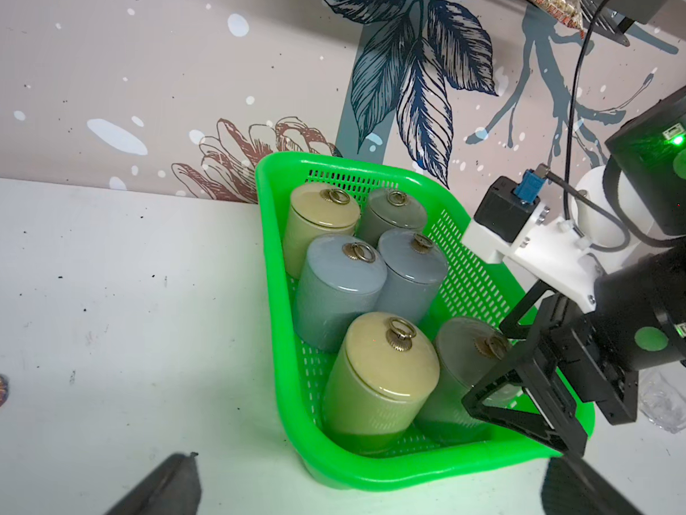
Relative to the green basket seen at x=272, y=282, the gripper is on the right.
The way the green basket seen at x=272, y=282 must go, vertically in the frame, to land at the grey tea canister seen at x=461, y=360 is down.
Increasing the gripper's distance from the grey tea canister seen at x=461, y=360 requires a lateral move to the left.
